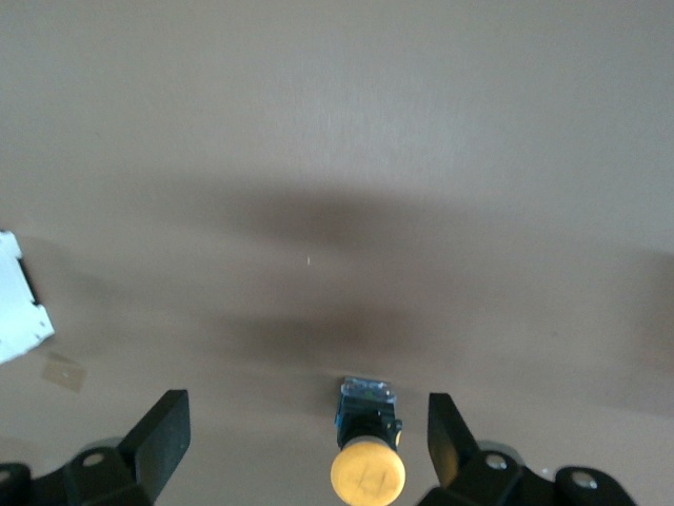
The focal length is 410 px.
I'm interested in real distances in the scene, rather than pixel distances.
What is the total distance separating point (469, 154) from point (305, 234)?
0.114m

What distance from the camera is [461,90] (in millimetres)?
244

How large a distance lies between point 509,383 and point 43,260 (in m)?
0.329

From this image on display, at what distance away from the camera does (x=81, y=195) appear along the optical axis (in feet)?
0.864

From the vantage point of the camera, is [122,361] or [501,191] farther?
[122,361]

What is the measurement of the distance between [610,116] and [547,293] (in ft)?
0.377

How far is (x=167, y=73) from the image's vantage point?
0.247 meters

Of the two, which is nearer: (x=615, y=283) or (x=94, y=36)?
(x=94, y=36)

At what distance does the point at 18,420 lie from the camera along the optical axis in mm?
298

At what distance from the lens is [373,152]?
9.95 inches

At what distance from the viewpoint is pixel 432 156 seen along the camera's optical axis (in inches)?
9.93

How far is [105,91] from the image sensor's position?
250 mm

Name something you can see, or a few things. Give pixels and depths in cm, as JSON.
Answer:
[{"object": "button", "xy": [368, 473], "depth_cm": 20.9}]

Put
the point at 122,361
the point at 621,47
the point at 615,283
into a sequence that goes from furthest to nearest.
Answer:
the point at 122,361, the point at 615,283, the point at 621,47

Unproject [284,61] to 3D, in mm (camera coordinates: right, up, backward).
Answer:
(-33, 116, -244)

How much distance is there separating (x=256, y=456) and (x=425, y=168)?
0.238m

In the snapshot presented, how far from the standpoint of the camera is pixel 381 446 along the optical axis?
211 millimetres

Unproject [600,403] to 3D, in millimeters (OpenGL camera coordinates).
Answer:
(182, -104, -282)
